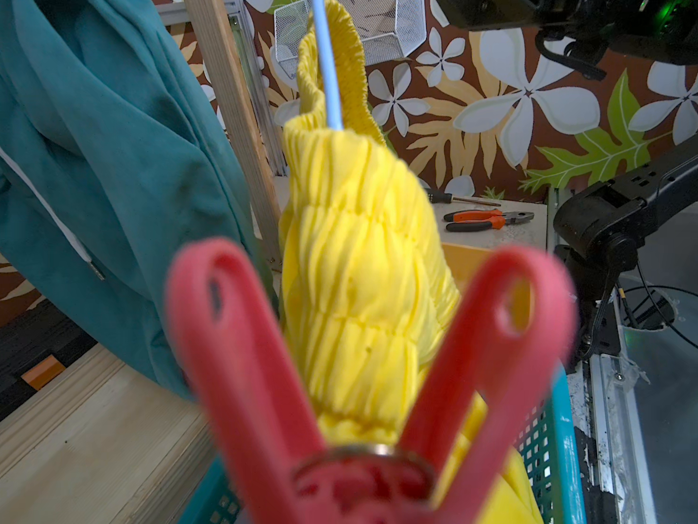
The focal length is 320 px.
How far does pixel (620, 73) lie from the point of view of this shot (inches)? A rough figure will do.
21 inches
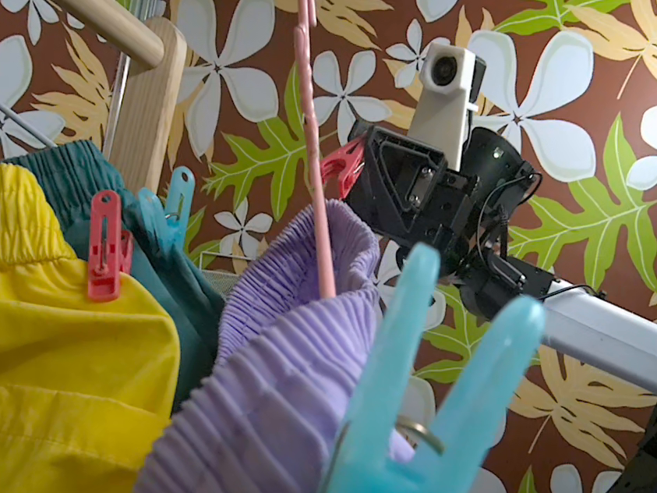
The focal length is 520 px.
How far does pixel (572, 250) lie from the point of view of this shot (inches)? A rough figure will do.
30 inches
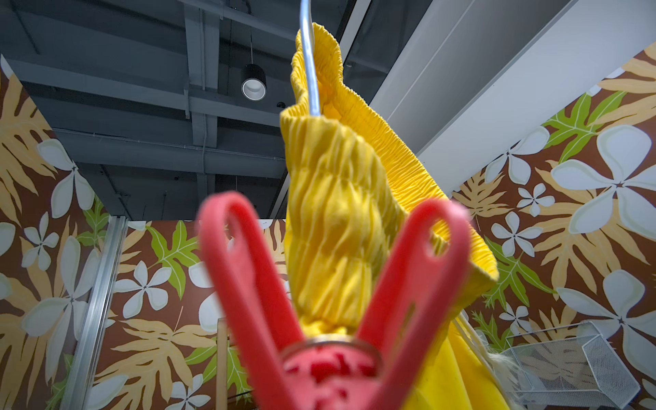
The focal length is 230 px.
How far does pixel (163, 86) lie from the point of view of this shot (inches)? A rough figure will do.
82 inches
